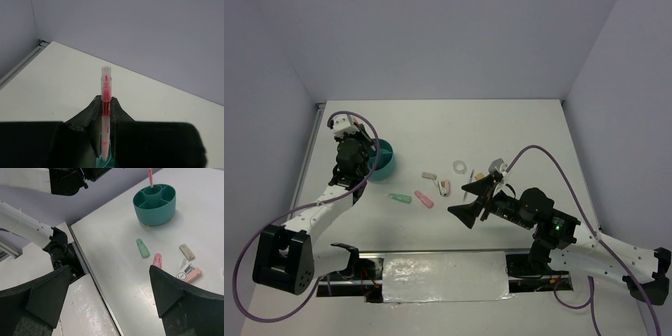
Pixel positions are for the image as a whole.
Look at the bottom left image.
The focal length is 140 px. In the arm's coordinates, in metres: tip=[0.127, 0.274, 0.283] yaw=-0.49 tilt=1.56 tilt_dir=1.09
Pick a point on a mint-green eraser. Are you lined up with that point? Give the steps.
Mint-green eraser: at (142, 248)
Where the gripper would land if it went straight down: (148, 322)
Gap right in the picture ~ 0.014 m (as if seen from straight overhead; perspective puts the point's pixel left of the landing spot)
Gap up in the picture ~ 0.227 m
Picture right, in the arm's axes = (cos(yaw), sin(yaw)) = (cos(-0.49), sin(-0.49)) = (0.882, -0.471)
Picture up, in the arm's axes = (-sin(yaw), cos(yaw)) = (0.471, 0.882)
Move = gap right * picture right + gap up * picture up = 0.014 * (0.882, -0.471) + 0.227 * (0.471, 0.882) = (0.119, 0.194) m
Goal = tip + move = (0.127, 0.274) + (0.119, 0.194) = (0.246, 0.468) m
Length of the move = sqrt(0.119**2 + 0.194**2) = 0.228 m
Lined up (within 0.02 m)? 0.228 >= 0.02, so no
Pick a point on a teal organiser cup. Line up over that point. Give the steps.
Teal organiser cup: at (154, 212)
Where the gripper would land if it went straight down: (148, 322)
Gap right in the picture ~ 0.077 m
Gap up in the picture ~ 0.308 m
Picture right, in the arm's axes = (cos(yaw), sin(yaw)) = (cos(-0.49), sin(-0.49)) = (0.882, -0.471)
Picture up, in the arm's axes = (-sin(yaw), cos(yaw)) = (0.471, 0.882)
Move = gap right * picture right + gap up * picture up = 0.077 * (0.882, -0.471) + 0.308 * (0.471, 0.882) = (0.213, 0.235) m
Goal = tip + move = (0.127, 0.274) + (0.213, 0.235) = (0.340, 0.509) m
Length of the move = sqrt(0.213**2 + 0.235**2) = 0.317 m
Lined up before the move (within 0.02 m)? 0.317 >= 0.02, so no
